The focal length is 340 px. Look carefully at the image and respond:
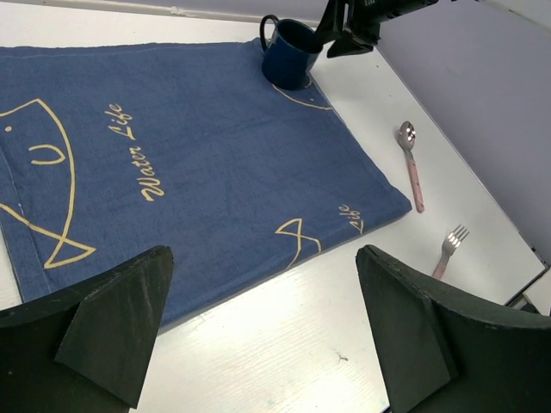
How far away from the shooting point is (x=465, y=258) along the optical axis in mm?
581

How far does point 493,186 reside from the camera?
2.506 ft

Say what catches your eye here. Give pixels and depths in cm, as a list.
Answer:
- bare table [284,344]: 38.5 cm
- mug [290,53]: 55.5 cm

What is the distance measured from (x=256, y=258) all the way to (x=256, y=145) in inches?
7.18

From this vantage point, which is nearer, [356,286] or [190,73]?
[356,286]

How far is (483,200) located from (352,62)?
41.7 cm

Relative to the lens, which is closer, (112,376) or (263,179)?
(112,376)

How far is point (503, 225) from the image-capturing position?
68.1 cm

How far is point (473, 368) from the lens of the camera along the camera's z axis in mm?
63

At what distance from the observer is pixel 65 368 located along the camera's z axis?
0.08m

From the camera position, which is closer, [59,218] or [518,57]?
[59,218]

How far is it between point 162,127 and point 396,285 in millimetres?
426

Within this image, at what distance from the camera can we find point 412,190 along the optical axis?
2.028 feet

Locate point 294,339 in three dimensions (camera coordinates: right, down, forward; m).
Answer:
(0.019, 0.149, 0.392)

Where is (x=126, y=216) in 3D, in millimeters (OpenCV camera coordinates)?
(-170, 6, 378)

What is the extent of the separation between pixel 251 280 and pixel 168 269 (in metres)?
0.25

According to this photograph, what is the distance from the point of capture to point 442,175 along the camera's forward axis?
683 millimetres

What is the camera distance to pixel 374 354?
1.386 feet
